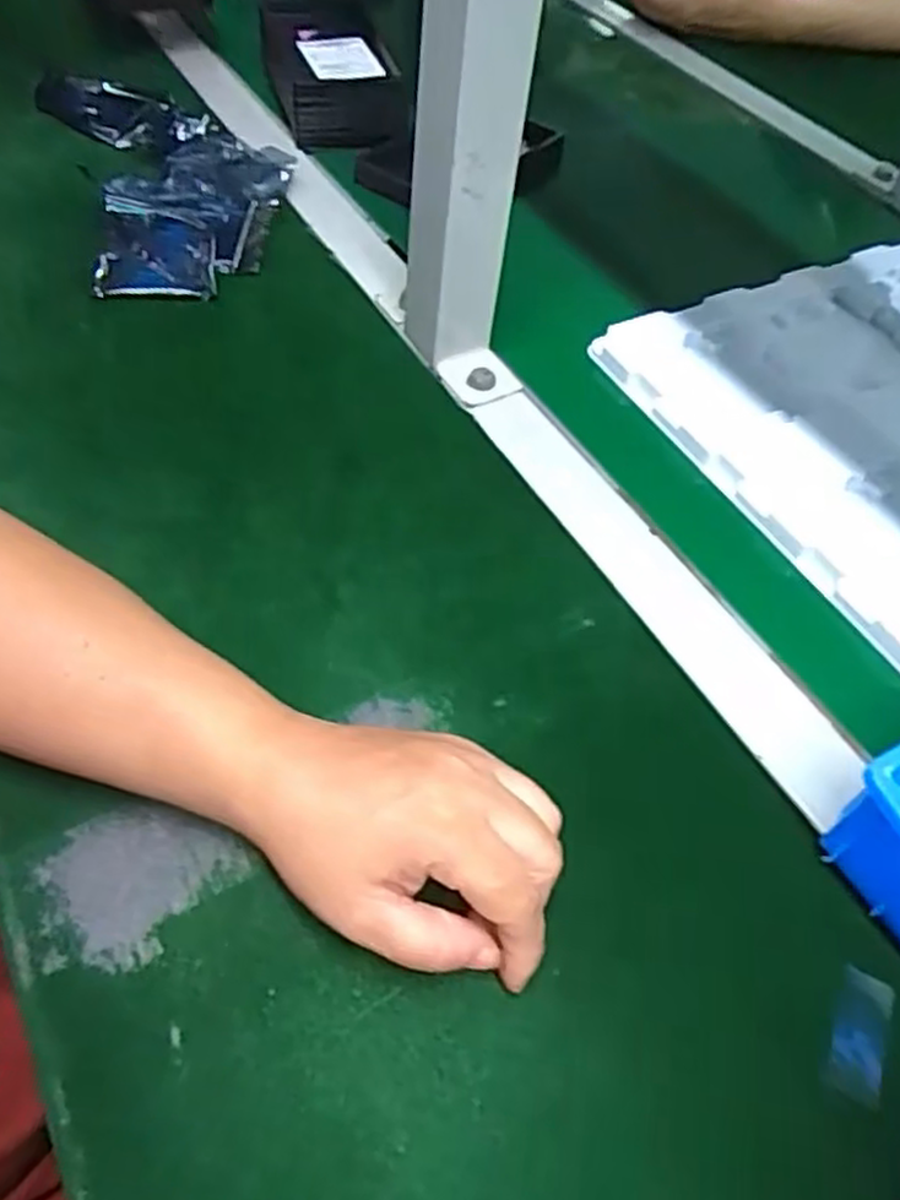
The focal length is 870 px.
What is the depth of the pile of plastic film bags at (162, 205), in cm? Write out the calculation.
Opposite edges: (44, 77), (258, 270)
True size ≈ 21.1 cm
Size in the image = √((258 - 44)² + (270 - 77)²) = 288 px
Depth = focal length · true size / size in the image = 870 · 21.1 / 288 = 63.7 cm
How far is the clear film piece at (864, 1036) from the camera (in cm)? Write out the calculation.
Opposite edges: (869, 974), (849, 1099)
True size ≈ 4.5 cm
Size in the image = √((869 - 849)² + (1099 - 974)²) = 127 px
Depth = focal length · true size / size in the image = 870 · 4.5 / 127 = 30.8 cm
